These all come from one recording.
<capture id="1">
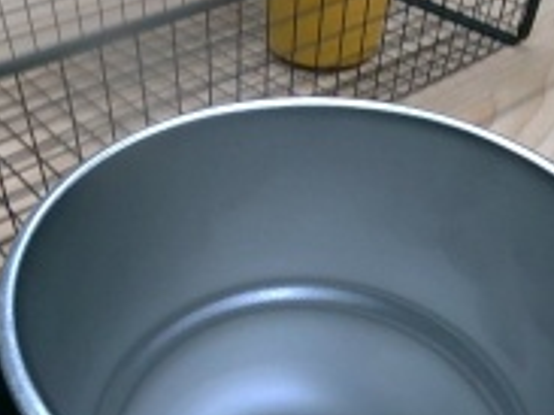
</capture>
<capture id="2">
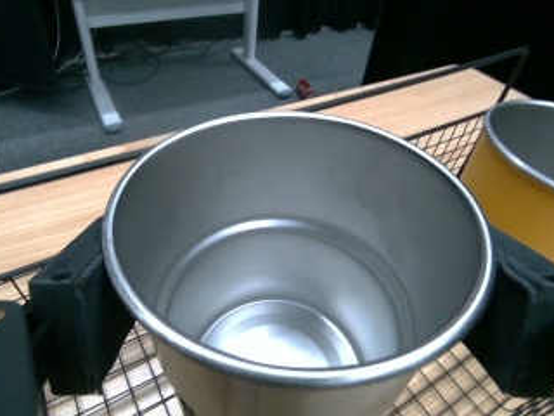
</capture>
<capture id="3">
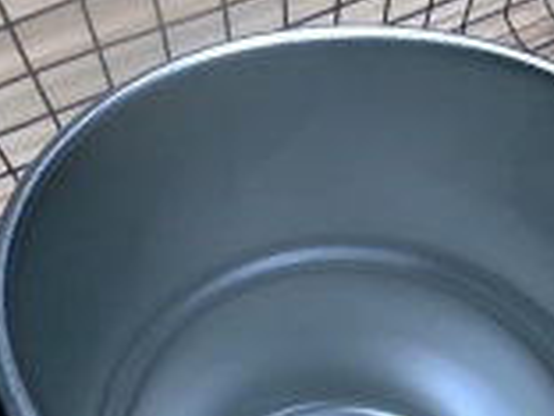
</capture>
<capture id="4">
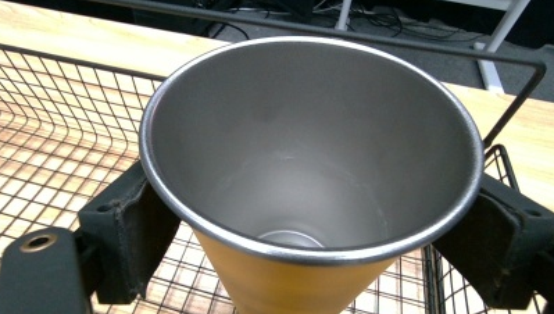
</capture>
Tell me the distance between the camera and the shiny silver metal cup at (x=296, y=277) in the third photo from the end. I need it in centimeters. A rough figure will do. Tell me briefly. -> That's 12 cm.
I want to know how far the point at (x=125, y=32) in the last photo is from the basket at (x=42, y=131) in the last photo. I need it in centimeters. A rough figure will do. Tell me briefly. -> Around 16 cm.
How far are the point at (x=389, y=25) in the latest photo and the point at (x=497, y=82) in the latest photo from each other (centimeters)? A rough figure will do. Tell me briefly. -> About 64 cm.
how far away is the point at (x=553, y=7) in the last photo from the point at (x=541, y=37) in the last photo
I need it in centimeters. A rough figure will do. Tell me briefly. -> Looks like 15 cm.
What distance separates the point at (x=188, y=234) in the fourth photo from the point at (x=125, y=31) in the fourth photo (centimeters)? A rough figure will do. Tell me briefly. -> Approximately 28 cm.
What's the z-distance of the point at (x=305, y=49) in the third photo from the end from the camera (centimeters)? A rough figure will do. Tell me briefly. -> The depth is 203 cm.
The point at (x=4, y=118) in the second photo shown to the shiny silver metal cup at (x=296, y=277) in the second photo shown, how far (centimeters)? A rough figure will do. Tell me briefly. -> Somewhere around 166 cm.
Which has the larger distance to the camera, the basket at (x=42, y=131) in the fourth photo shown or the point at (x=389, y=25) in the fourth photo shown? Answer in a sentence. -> I think the point at (x=389, y=25) in the fourth photo shown.
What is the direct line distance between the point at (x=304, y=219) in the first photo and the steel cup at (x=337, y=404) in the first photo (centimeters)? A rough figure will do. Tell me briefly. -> About 4 cm, straight-line.
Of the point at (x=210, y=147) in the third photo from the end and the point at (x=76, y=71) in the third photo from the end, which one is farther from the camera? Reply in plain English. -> Farther: the point at (x=76, y=71) in the third photo from the end
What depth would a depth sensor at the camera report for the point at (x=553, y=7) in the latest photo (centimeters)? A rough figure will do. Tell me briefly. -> Roughly 150 cm.
